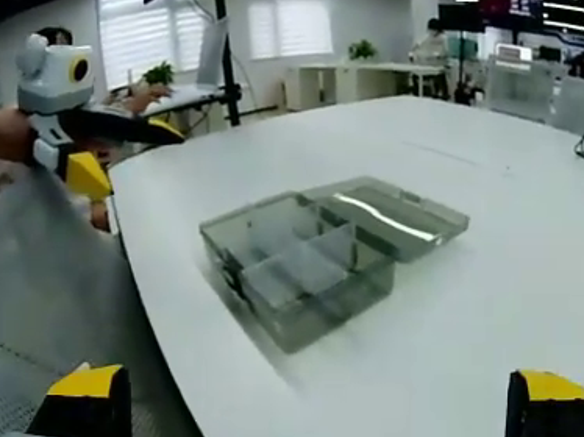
**Of the spot at pixel column 324, row 425 and the spot at pixel column 267, row 124, which lies nearer to the camera? Reply in plain English.**
I'd say the spot at pixel column 324, row 425.

**What is the depth value of the spot at pixel column 491, row 406? In millimetres, please. Roughly is fine. Reply in plain English.**
It's about 161 mm away.

**whats closer to the camera the spot at pixel column 452, row 202 or the spot at pixel column 163, row 355
Reply in plain English.**
the spot at pixel column 163, row 355

**Estimate depth: the spot at pixel column 297, row 287. In millimetres, please. Roughly is fine. Reply in plain English.**
The depth is 282 mm.

